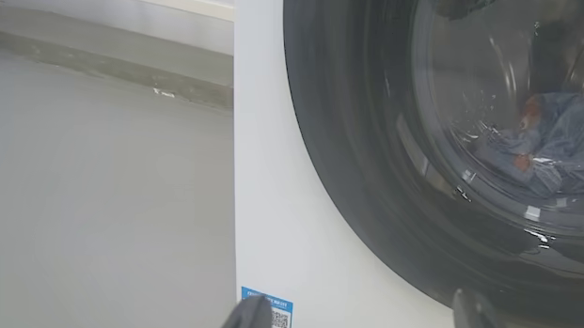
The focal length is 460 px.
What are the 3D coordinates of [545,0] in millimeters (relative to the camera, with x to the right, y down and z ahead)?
(191, -125, 344)

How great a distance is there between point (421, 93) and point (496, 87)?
63mm

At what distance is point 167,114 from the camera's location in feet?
4.432

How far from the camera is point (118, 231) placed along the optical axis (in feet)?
2.923

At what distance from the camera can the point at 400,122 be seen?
15.88 inches

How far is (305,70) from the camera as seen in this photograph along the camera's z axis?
391 mm

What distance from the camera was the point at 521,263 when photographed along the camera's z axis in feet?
1.270

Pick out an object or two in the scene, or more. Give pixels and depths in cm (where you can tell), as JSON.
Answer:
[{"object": "clothes", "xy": [564, 149]}, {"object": "white washing machine", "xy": [301, 224], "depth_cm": 49.7}]

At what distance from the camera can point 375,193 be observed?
1.361 feet

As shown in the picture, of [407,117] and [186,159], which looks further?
[186,159]

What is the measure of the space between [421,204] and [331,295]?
0.590 feet

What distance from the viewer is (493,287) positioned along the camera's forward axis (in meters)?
0.397

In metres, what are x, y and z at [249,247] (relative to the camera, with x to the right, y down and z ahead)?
(-0.047, 0.097, 0.540)

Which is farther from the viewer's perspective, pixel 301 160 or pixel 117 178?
pixel 117 178

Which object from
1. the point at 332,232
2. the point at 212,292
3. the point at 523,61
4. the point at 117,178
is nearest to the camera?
the point at 523,61

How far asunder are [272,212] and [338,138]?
0.137 meters

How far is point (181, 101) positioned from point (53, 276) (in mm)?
755

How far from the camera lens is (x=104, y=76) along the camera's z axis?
155.4 cm
